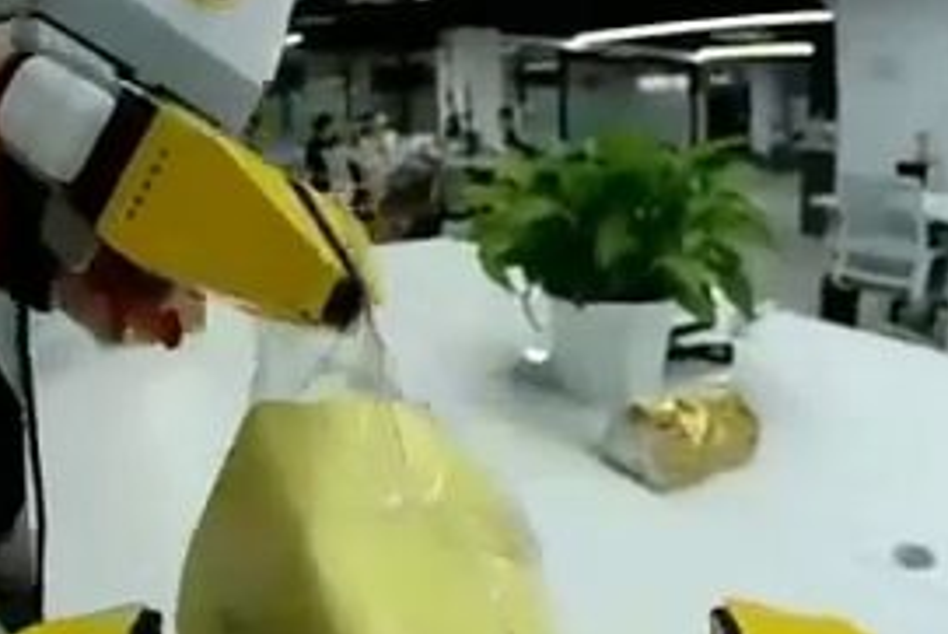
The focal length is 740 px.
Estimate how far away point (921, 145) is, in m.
4.36
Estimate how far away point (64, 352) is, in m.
1.15
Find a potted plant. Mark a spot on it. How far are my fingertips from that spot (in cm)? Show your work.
Where the fingertips would meet: at (497, 596), depth ≈ 12.8 cm
Potted plant: at (627, 225), depth ≈ 77.1 cm
Forward = object depth − fingertip depth = 77.1 − 12.8 = 64.3 cm
Right of the fingertips ≈ 19.3 cm
Down from the fingertips ≈ -12.8 cm
Distance = √(forward² + right² + down²) = √(64.3² + 19.3² + (-12.8)²) = 68.3 cm
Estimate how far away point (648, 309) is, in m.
0.80
